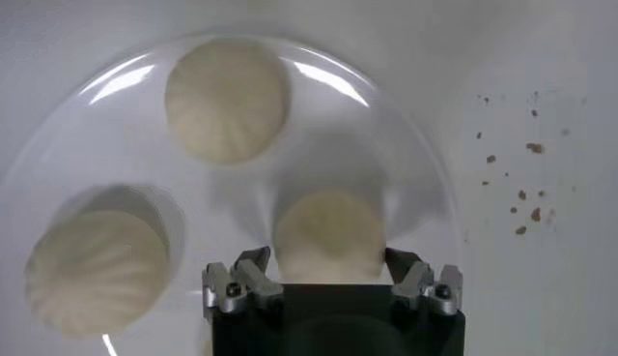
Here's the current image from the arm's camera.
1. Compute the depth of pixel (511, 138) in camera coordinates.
26.5 cm.
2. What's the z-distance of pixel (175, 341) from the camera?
23.1 cm.
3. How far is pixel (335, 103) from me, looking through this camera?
24.2 cm.
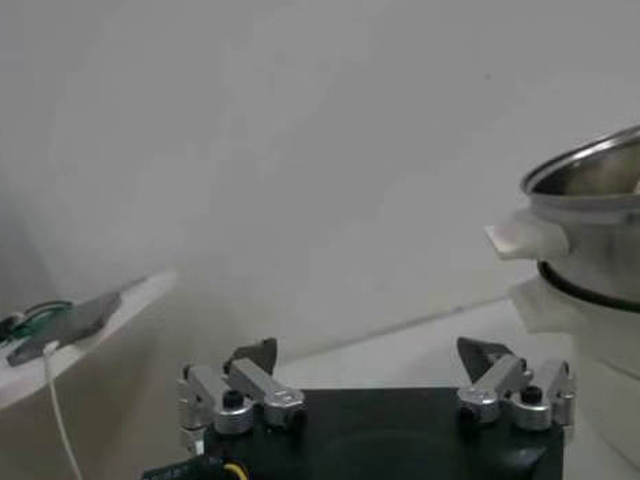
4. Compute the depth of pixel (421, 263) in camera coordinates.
68.5 cm.
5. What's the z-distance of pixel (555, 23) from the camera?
58.0 cm.
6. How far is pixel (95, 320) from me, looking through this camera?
44.7 cm.
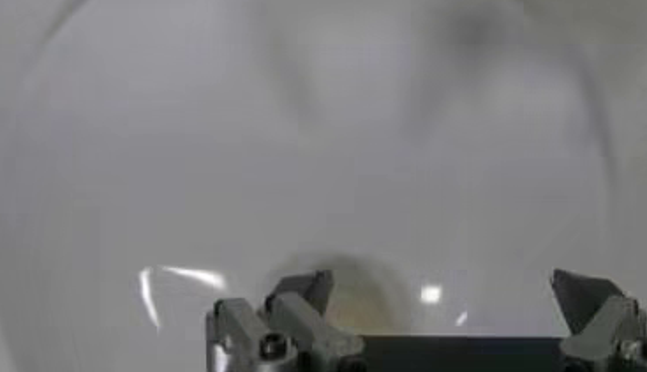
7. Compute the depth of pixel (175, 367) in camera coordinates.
33.2 cm.
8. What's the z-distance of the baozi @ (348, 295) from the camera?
33.1 cm.
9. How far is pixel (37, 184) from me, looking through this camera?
31.2 cm.
